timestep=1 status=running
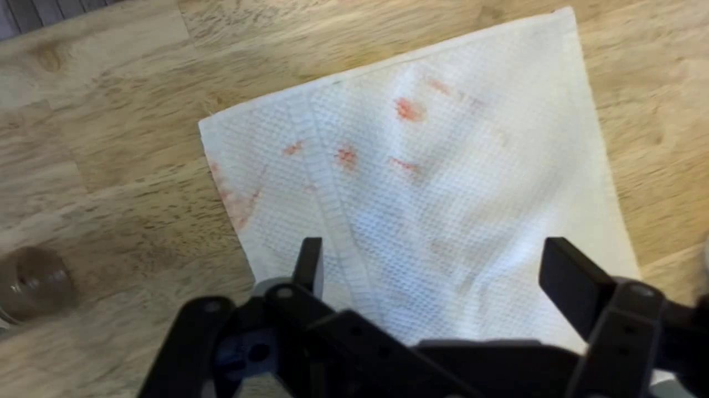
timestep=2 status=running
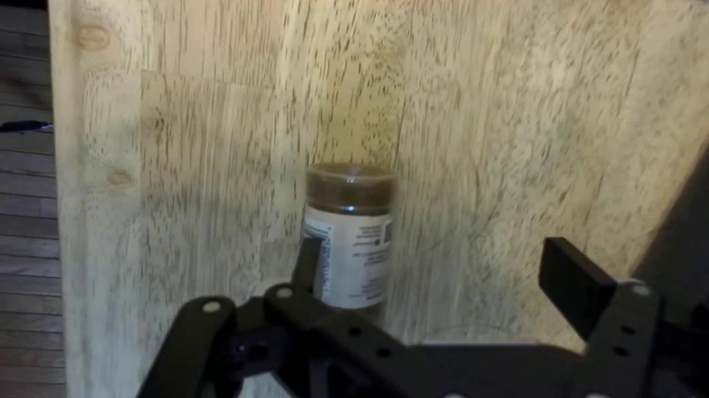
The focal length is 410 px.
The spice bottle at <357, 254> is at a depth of 0.183 m.
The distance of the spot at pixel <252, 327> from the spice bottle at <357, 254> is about 0.078 m.
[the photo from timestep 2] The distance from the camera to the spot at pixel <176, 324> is 0.101 m.
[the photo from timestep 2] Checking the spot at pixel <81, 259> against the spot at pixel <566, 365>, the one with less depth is the spot at pixel <566, 365>.
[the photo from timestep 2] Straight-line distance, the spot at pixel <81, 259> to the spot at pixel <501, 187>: 0.235 m.
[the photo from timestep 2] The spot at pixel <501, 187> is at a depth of 0.232 m.
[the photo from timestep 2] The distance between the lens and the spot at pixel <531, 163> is 0.230 m.
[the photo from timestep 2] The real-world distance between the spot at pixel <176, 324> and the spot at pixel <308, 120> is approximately 0.136 m.
